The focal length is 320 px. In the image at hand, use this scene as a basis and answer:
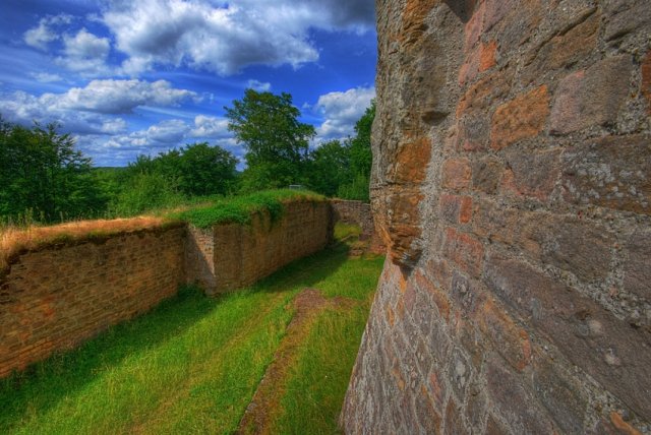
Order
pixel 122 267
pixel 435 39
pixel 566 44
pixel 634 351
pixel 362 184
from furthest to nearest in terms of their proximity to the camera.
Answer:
pixel 362 184 > pixel 122 267 > pixel 435 39 > pixel 566 44 > pixel 634 351

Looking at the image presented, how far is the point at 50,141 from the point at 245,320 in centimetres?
1507

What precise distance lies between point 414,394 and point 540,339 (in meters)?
1.20

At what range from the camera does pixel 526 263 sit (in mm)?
1164

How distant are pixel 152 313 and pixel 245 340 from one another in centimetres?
310

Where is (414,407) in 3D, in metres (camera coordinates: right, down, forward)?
(0.55, 1.17, 1.99)

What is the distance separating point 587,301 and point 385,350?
209 centimetres

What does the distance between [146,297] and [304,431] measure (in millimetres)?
6225

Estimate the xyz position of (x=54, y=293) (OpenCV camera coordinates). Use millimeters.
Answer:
(-5414, 1514, 6430)

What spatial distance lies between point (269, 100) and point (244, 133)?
12.8ft

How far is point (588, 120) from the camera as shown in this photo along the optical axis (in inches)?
35.4

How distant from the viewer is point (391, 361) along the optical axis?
255cm

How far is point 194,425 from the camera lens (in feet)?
15.7

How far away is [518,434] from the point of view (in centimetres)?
112

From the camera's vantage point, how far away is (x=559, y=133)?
1009 mm

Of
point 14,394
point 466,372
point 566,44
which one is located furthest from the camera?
point 14,394

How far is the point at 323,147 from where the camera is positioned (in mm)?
49406

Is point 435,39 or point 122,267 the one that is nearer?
point 435,39

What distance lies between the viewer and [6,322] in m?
5.71

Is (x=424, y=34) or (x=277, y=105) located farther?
(x=277, y=105)

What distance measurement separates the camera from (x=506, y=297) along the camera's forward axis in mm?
1262

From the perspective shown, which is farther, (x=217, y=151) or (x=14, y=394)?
(x=217, y=151)

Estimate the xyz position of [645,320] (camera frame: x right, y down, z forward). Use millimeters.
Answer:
(726, 234, 730)
